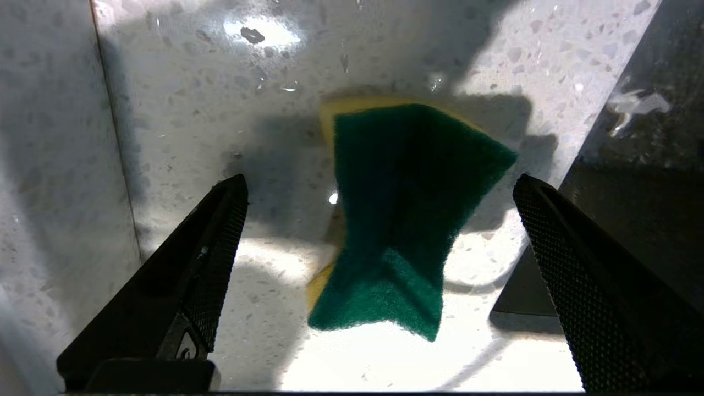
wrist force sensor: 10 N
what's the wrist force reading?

The wrist force sensor reads 10 N.

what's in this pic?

A green and yellow sponge lies on a wet speckled surface between two black gripper fingers.

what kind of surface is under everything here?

It's a pale, speckled stone-like surface with some wet spots.

Which has more distance from the camera: the spot at (562, 32) or the spot at (250, 313)?

the spot at (250, 313)

Measured from the camera, is the spot at (604, 360) farther than the spot at (589, 165)?

no

How much distance separates the camera from the green-and-yellow sponge at (401, 220)?

0.119 metres

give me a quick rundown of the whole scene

A sponge with a dark green top and a yellow underside sits on a light speckled surface, with a black gripper finger on either side. Bright light glares off the wet surface and casts shadows across it. There's a dark area along the right side.

